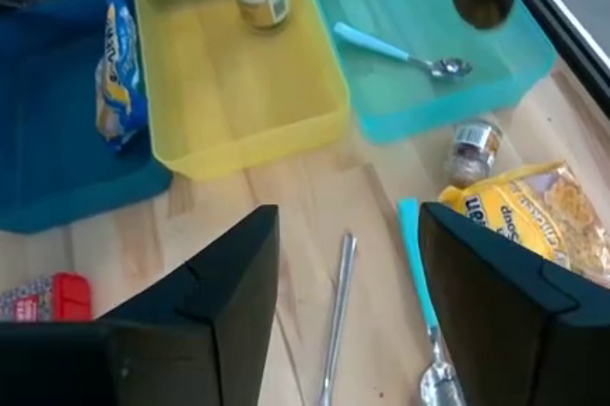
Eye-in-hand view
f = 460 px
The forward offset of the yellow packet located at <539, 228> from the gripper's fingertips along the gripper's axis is 222 mm.
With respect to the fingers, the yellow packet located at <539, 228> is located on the right.
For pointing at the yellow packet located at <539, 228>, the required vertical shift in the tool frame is down.
